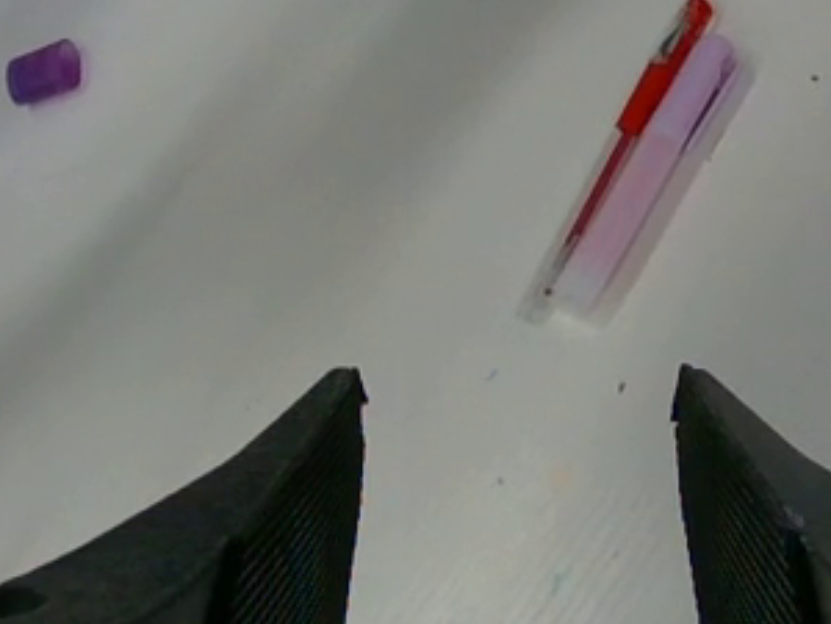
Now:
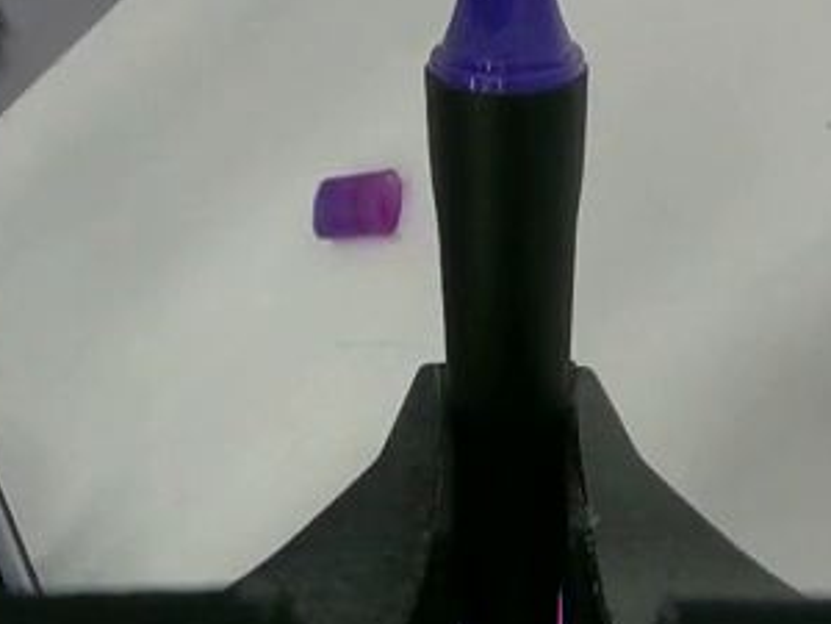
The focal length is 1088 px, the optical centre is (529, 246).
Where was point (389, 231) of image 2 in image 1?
[74, 86]
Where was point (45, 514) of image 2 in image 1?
out of view
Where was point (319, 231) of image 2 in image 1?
[16, 99]
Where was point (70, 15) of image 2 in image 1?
out of view
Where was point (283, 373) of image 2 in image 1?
[2, 212]
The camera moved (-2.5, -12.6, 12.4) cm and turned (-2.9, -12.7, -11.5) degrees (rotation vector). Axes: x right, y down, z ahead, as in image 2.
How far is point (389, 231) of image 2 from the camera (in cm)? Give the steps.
In image 1: (74, 86)
Lens distortion: small
Corrected for the turn = (74, 86) rotated by (2.9, 12.7, 11.5) degrees = (376, -19)
Parallax in y = -19 − 231 = -250 px
Pixels from centre = -19 − 246 = -265 px
Depth = (focal length × move down − pixels from centre × move ahead) ÷ parallax = (1088 × (-12.6) − (-265) × 12.4) ÷ (-250) = (-13708.8 − (-3286)) ÷ (-250) = -10422.8 ÷ (-250) = 41.7 cm
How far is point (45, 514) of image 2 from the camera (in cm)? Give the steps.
In image 1: out of view, so can't triangulate
Estimated depth ≈ 42.8 cm
